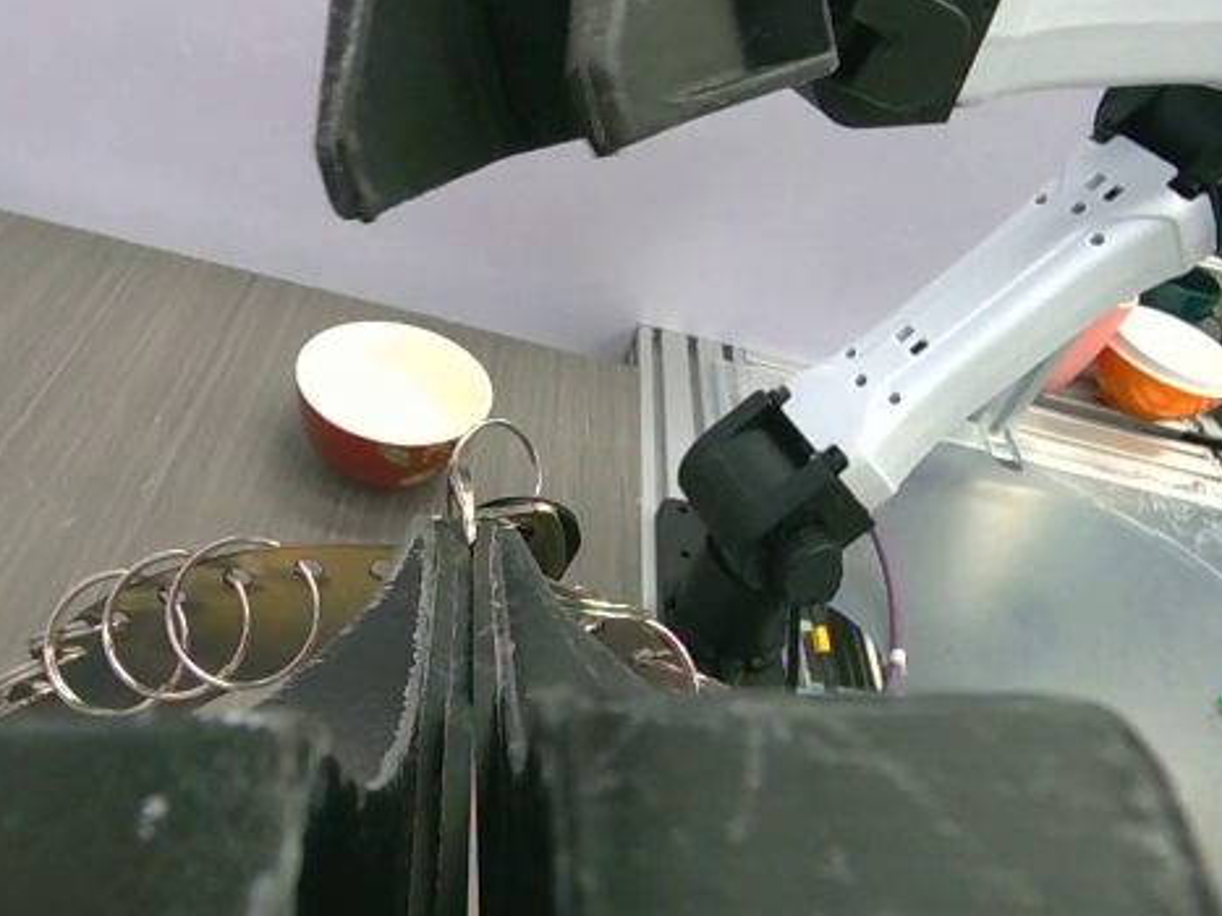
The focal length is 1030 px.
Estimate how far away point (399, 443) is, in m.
0.557
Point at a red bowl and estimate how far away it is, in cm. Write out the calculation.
Location: (393, 393)
Edge pixels: (299, 405), (490, 405)
Apparent size = 490 - 299 = 191 px
Physical size: about 11.4 cm
Distance from the camera = focal length * physical size / apparent size = 1030 * 11.4 / 191 = 61.5 cm
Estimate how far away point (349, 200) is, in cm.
15.5
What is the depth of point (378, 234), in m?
0.786
